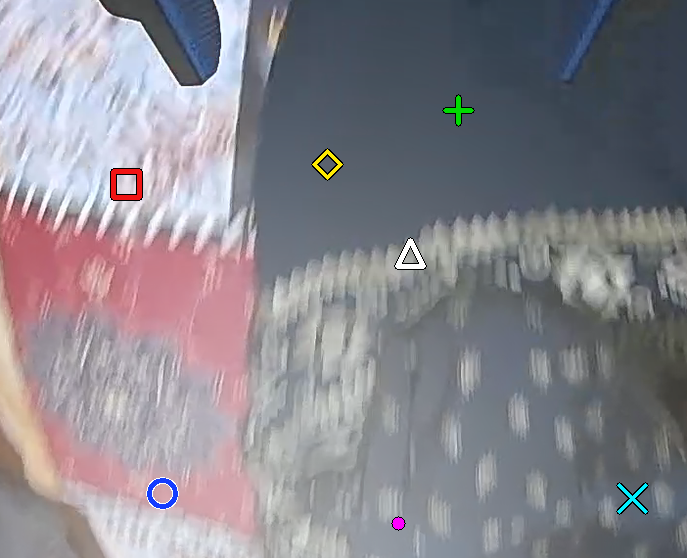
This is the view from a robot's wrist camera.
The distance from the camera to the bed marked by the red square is 21.3 cm.
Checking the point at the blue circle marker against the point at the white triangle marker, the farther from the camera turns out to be the point at the blue circle marker.
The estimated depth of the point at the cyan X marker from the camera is 21.6 cm.
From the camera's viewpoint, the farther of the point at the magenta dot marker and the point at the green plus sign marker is the point at the magenta dot marker.
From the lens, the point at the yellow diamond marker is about 20.2 cm away.
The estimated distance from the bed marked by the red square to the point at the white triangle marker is 10.9 cm.
